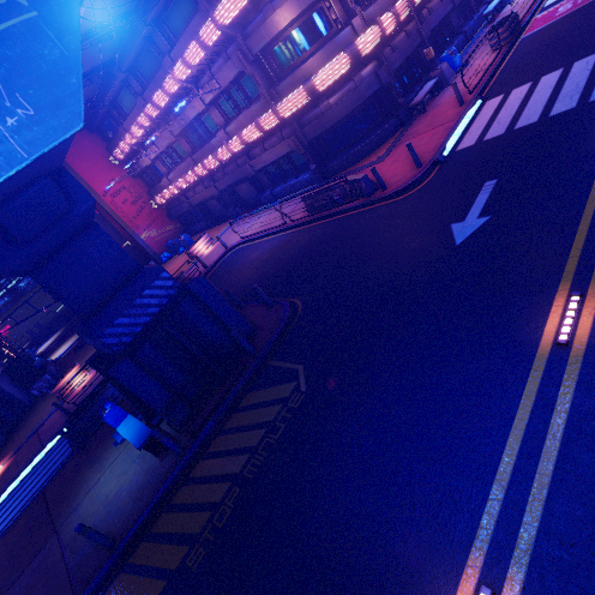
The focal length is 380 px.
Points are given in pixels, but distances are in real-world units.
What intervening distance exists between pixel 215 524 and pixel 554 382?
7.17m

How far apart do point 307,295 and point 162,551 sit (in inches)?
331

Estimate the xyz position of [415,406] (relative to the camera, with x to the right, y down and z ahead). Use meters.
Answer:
(2.26, 2.09, 7.29)

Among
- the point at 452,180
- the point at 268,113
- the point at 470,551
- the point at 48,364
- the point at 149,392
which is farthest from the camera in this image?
the point at 48,364

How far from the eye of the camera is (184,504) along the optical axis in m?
9.24

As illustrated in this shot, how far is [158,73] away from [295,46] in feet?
31.4

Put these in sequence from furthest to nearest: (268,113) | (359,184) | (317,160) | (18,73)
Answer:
(317,160) > (268,113) > (359,184) > (18,73)

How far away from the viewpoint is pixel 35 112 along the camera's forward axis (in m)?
7.82

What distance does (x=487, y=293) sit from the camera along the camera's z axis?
834 centimetres

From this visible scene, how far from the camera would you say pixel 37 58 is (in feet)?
25.9

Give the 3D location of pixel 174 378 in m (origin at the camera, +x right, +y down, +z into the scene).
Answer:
(-3.80, 2.52, 11.74)

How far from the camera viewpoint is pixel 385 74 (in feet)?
64.6

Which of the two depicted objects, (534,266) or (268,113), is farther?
(268,113)

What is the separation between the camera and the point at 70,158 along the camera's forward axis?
3200cm

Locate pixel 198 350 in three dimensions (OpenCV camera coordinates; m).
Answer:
(-3.09, 1.68, 11.88)

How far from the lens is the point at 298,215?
2069 cm

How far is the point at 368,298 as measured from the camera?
36.2ft

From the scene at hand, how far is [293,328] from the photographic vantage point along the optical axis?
40.7ft

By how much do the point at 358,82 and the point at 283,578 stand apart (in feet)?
66.7

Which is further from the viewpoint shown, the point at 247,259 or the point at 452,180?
the point at 247,259

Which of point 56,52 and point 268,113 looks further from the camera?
point 268,113

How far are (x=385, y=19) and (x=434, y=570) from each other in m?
22.0

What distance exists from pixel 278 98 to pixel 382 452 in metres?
18.6
